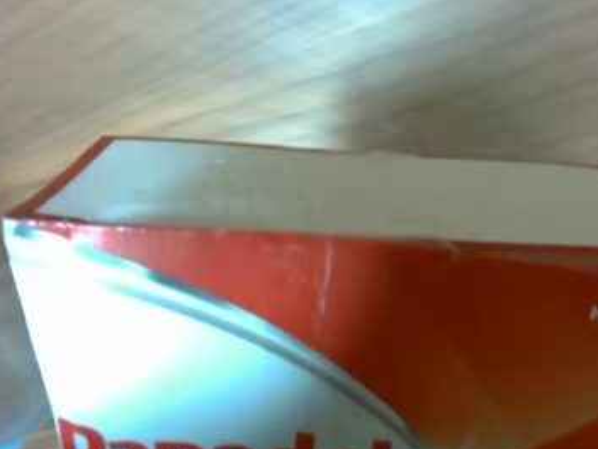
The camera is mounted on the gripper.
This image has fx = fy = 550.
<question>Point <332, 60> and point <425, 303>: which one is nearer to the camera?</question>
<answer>point <425, 303></answer>
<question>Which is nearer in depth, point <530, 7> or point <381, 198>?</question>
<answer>point <381, 198></answer>
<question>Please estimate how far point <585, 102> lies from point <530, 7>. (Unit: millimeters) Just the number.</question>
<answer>33</answer>
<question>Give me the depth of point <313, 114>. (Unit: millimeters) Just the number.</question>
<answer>183</answer>
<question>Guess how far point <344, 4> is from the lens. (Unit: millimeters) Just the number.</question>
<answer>171</answer>
